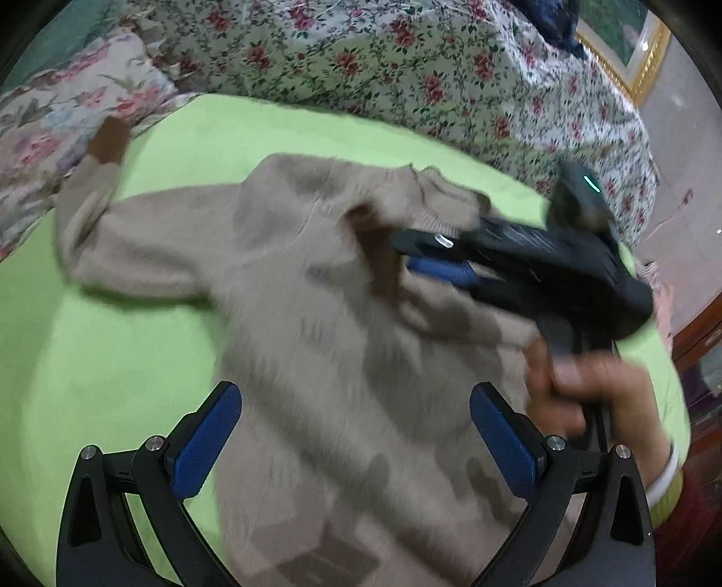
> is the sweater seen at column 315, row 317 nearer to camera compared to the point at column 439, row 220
Yes.
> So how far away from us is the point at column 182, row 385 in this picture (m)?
0.171 metres.
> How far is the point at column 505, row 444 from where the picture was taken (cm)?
7.3 centimetres.
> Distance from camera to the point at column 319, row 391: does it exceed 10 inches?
No.
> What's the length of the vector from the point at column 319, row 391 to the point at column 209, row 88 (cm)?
53.4 centimetres.
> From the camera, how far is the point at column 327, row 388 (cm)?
18.5 centimetres.
